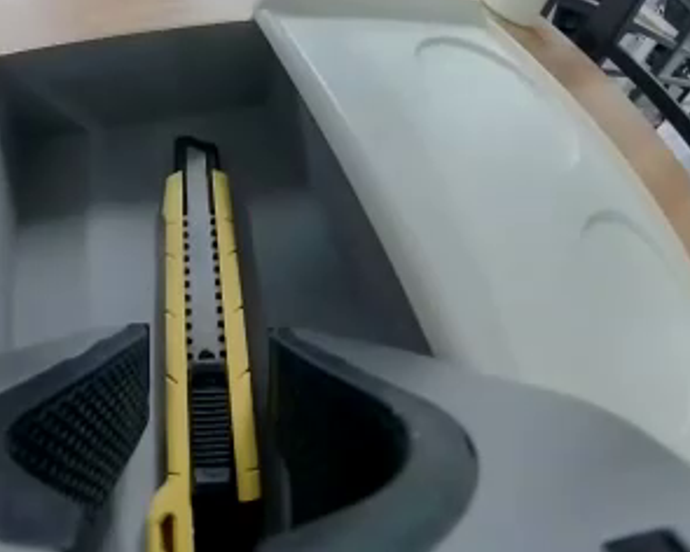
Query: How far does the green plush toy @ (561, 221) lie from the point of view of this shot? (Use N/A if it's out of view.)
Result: N/A
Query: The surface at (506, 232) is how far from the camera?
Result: 109 millimetres.
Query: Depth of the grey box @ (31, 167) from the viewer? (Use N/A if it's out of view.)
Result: 110 millimetres.
